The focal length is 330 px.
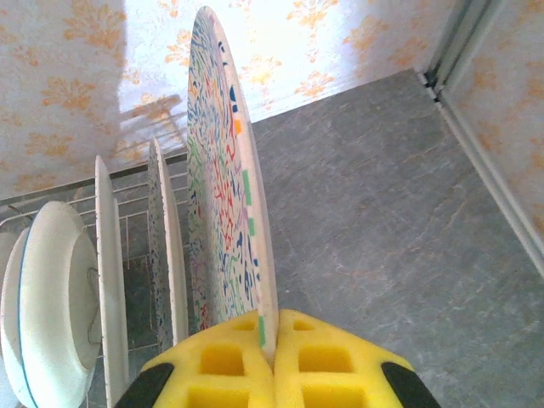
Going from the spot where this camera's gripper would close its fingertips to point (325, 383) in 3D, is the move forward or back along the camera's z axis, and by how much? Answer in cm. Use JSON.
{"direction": "back", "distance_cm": 3.5}

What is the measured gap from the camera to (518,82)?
0.407m

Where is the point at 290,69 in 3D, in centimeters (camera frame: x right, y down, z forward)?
(1.9, -17.4, 43.6)

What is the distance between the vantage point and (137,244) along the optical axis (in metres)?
0.462

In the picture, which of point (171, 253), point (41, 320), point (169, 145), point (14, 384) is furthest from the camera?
point (169, 145)

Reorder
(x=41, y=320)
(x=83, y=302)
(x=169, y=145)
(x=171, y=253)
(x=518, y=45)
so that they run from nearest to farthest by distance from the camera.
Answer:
(x=171, y=253) < (x=41, y=320) < (x=83, y=302) < (x=518, y=45) < (x=169, y=145)

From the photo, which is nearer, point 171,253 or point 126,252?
point 171,253

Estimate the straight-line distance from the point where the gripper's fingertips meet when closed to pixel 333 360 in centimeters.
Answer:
2.5

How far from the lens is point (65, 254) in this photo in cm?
28.9

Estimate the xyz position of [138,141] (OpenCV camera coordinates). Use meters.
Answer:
(-0.192, -0.084, 0.467)

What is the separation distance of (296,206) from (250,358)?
0.393 metres

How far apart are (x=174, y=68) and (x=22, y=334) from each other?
0.292 metres

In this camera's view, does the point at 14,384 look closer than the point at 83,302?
Yes

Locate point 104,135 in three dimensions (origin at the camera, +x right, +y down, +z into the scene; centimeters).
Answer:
(-22.6, -8.7, 43.6)

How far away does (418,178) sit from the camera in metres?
0.450

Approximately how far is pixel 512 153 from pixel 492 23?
172mm

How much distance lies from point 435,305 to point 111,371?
13.77 inches

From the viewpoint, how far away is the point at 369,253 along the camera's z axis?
42.4cm

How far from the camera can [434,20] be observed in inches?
17.28

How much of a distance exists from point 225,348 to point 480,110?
21.54 inches

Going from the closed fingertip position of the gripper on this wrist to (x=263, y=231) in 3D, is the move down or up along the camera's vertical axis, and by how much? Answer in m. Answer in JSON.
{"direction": "up", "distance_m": 0.029}

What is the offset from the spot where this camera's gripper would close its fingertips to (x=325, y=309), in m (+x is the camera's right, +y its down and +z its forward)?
(0.062, 0.098, 0.314)

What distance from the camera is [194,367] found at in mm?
63

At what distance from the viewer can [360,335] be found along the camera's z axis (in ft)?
1.292

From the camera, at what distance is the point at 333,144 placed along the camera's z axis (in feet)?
1.582

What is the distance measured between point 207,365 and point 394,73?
53.9 centimetres

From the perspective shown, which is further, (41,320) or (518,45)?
(518,45)
